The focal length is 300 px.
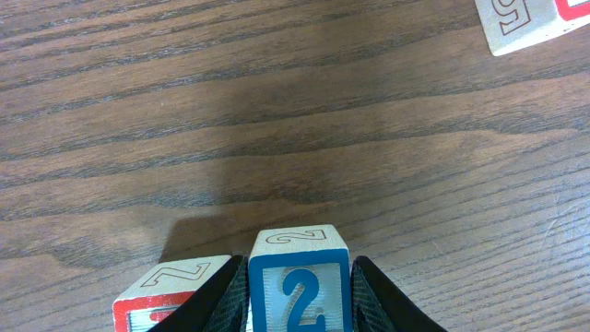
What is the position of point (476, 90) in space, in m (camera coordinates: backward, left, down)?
(-0.117, -0.070, -0.030)

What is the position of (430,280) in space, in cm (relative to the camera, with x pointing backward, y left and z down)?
(-11.9, -5.3, 4.6)

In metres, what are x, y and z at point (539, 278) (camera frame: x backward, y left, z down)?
(-0.120, -0.098, 0.046)

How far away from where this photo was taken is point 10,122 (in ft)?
0.368

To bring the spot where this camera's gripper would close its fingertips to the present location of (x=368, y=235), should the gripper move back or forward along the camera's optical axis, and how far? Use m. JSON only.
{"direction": "forward", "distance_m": 0.022}

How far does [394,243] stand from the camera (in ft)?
0.387

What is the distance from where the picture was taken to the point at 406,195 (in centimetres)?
11.7

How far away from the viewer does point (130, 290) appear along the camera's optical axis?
9.2 centimetres

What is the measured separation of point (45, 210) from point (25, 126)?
1.29 inches

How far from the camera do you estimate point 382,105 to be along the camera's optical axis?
11.6 cm

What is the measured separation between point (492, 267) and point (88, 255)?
160mm

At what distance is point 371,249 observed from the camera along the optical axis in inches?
4.63

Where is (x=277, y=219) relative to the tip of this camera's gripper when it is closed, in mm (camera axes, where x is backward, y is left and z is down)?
(-21, 7, -13)

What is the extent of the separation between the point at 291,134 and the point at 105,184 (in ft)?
0.243

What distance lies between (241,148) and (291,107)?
0.082ft

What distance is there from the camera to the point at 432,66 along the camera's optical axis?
0.116 m

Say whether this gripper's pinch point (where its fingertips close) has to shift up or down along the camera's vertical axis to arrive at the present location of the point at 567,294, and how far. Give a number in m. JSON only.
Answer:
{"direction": "down", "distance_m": 0.018}

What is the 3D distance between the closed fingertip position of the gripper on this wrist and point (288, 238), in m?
0.011

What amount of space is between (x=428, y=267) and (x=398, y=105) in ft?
0.214

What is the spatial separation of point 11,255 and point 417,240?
0.157 m

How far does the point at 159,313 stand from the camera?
86mm

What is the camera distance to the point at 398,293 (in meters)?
0.069
